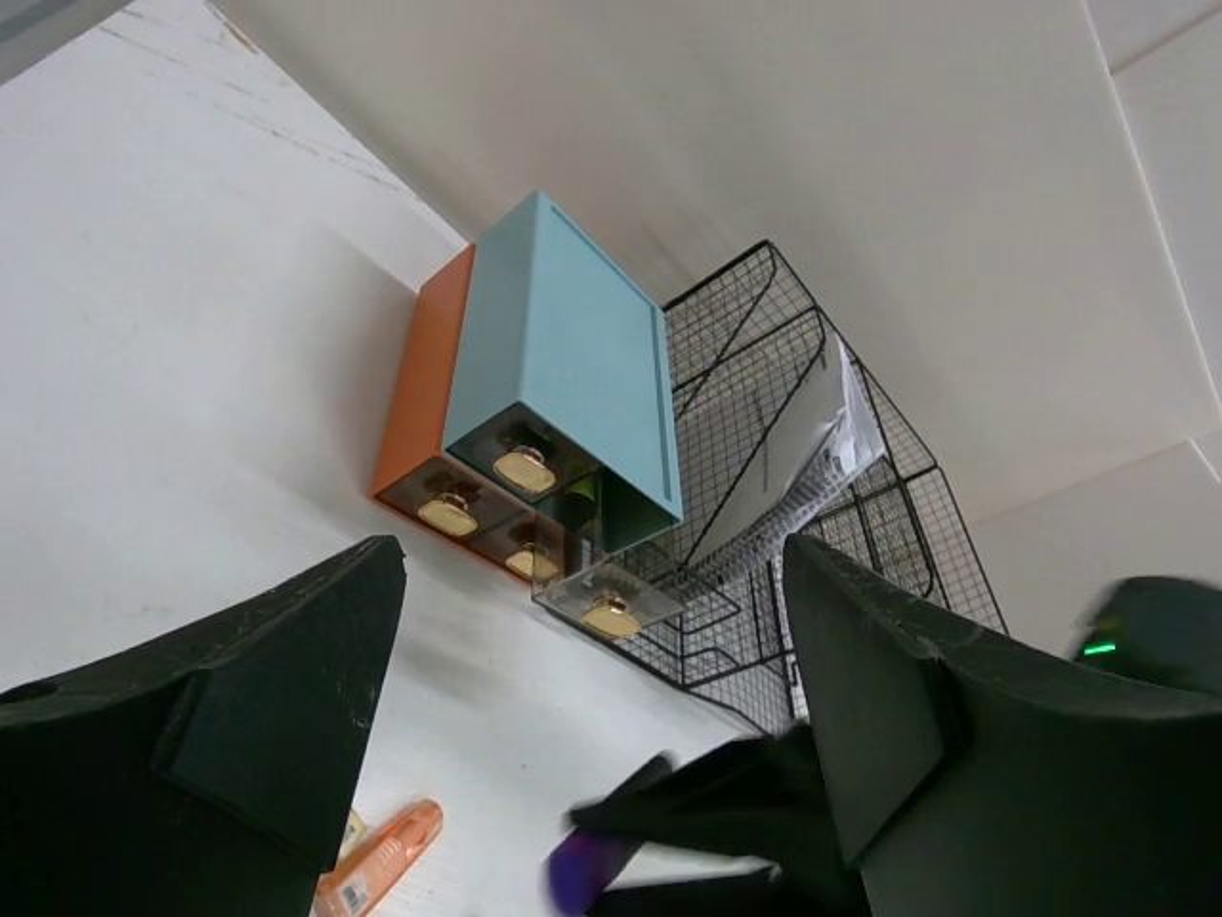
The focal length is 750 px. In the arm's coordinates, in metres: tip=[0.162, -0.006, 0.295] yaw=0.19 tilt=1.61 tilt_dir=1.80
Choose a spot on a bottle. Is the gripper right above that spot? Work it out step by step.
Bottle: pixel (363, 879)
Spot straight below the gripper: (29, 844)
Error right in the image ≈ 0.144 m
Error up in the image ≈ 0.010 m, after correcting for the viewing angle (in raw pixels, the point is below the landing spot)
Image right, in the arm's axes = (cos(yaw), sin(yaw)) = (cos(0.19), sin(0.19)) = (0.982, 0.189)
Image up, in the arm's axes = (-sin(yaw), cos(yaw)) = (-0.189, 0.982)
Move = error right * image right + error up * image up = 0.144 * (0.982, 0.189) + 0.010 * (-0.189, 0.982) = (0.140, 0.037) m
New position = tip + move = (0.162, -0.006) + (0.140, 0.037) = (0.302, 0.031) m
Distance to move = sqrt(0.140^2 + 0.037^2) = 0.145 m
Lined up (within 0.02 m)? 0.145 >= 0.02, so no
